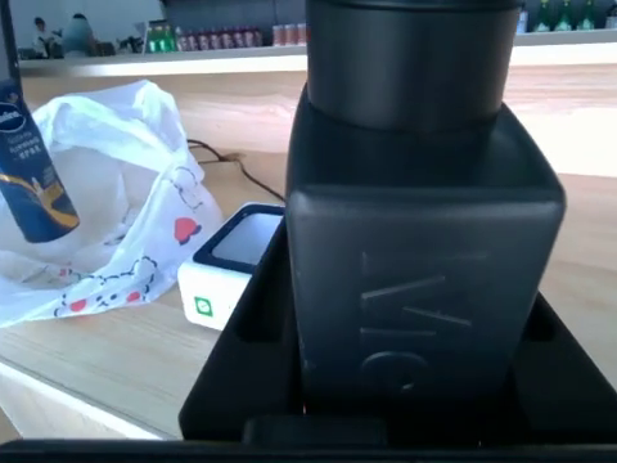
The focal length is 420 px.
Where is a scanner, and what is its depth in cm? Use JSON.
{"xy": [234, 264], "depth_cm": 33.4}
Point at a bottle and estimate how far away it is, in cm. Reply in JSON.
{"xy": [25, 167], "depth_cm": 43.9}
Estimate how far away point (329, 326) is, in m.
0.07
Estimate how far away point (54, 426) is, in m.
0.39
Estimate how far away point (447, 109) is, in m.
0.06
